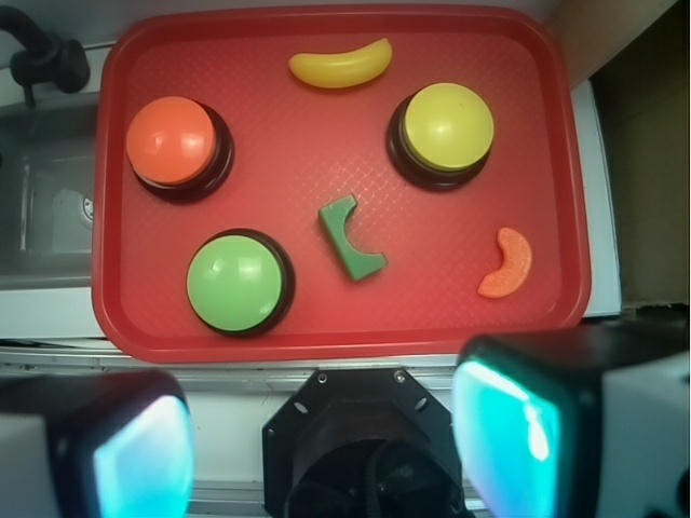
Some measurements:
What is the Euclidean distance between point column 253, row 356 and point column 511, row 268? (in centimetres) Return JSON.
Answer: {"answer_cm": 22.1}
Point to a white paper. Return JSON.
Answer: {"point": null}
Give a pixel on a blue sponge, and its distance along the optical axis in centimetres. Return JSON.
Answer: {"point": null, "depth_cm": null}
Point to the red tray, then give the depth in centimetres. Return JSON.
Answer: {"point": [323, 325], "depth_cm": 29.0}
